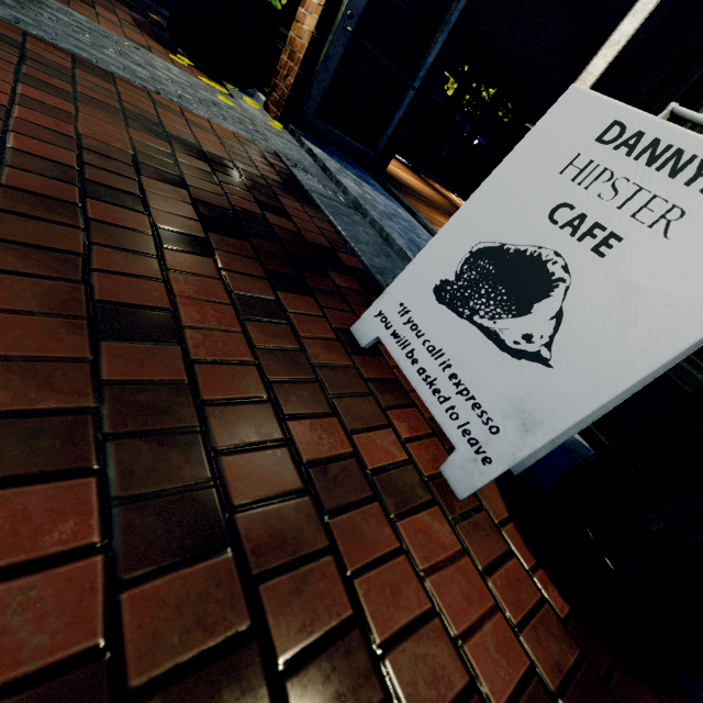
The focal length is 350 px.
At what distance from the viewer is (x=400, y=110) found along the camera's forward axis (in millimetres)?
4078

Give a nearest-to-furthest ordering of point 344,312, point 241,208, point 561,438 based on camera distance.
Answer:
point 561,438, point 344,312, point 241,208

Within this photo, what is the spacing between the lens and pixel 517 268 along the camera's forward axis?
1026 mm

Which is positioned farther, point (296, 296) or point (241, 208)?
point (241, 208)

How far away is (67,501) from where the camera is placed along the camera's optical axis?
0.57 meters

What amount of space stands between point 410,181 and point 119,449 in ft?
23.6

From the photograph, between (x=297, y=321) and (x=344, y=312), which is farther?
(x=344, y=312)

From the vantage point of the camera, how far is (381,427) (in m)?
1.13

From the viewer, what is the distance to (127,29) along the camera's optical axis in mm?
3383

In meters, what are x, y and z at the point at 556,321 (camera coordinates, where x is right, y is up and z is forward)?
(0.55, 0.08, 0.94)

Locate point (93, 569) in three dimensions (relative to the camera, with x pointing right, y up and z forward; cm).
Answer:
(-39, -33, 53)

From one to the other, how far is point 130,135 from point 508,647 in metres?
2.40

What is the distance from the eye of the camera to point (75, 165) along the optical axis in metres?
1.26

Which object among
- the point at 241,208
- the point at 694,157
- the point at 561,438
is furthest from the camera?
the point at 241,208

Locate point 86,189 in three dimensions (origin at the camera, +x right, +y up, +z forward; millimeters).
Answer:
(-911, 556, 1207)

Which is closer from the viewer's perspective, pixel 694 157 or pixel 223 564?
pixel 223 564

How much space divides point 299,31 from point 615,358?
4.43m

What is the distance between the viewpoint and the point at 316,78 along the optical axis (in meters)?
3.47

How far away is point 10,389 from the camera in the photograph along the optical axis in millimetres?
643

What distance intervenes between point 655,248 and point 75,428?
131 cm

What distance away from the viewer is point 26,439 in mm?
604

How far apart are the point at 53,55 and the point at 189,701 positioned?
113 inches

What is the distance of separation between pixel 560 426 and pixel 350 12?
13.2 ft
